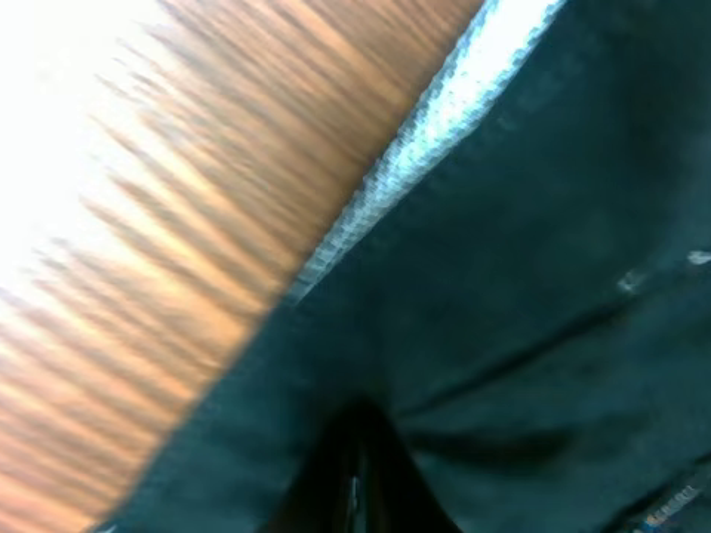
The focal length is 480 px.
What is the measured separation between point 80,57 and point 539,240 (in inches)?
3.14

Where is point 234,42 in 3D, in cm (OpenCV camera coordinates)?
(-1.7, -3.2, 6.8)

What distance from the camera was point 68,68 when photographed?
6.7cm

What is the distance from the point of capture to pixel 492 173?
8.1 centimetres

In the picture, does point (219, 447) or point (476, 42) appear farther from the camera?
point (219, 447)

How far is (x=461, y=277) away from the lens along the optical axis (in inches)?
3.59

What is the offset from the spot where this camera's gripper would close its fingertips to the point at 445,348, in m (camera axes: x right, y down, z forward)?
(0.018, -0.017, 0.004)

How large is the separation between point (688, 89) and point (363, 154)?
55mm

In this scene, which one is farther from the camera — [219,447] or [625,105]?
[219,447]

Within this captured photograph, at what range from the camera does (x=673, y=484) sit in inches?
5.39

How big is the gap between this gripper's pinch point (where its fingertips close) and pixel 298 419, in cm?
1.6

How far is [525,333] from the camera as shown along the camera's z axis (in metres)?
0.099

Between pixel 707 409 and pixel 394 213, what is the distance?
10.5cm

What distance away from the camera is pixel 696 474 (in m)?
0.136

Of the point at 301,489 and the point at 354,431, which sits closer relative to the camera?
the point at 301,489

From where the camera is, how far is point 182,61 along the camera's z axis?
6.8cm

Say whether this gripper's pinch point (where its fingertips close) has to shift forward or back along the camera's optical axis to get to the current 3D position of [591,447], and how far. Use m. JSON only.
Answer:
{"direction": "forward", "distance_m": 0.027}

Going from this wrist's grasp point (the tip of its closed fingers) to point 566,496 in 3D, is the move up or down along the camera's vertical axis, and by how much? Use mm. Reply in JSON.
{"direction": "down", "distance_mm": 30}

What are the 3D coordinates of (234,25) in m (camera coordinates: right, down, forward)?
(-0.017, -0.033, 0.067)

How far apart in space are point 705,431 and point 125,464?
14.7 cm

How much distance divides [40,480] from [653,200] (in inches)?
5.42

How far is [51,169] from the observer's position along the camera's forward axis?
7.4cm

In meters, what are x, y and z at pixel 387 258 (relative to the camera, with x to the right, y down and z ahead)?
(0.006, -0.001, 0.087)

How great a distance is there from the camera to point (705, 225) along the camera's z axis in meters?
0.092

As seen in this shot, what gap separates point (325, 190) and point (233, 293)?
25 mm
